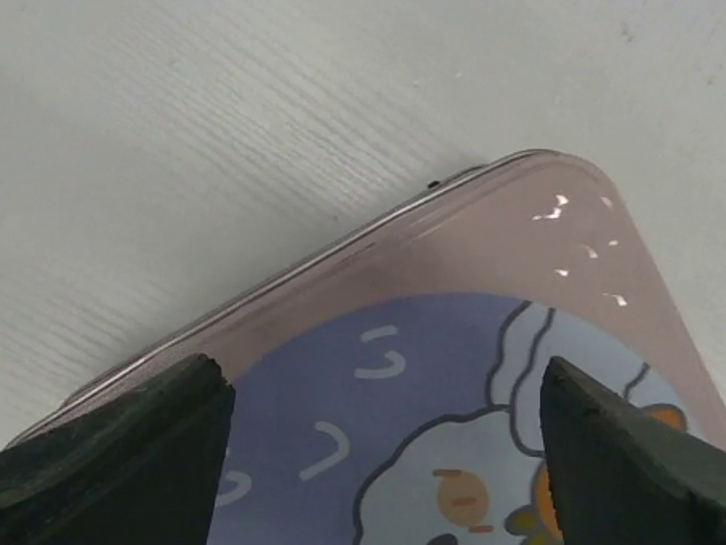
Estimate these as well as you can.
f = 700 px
Pixel (532, 2) is at a depth of 23 cm.
Out of pixel (425, 387) and pixel (693, 172), closest to the camera is pixel (425, 387).
The real-world distance between pixel (363, 55) and pixel (395, 425) is approximately 12 cm.
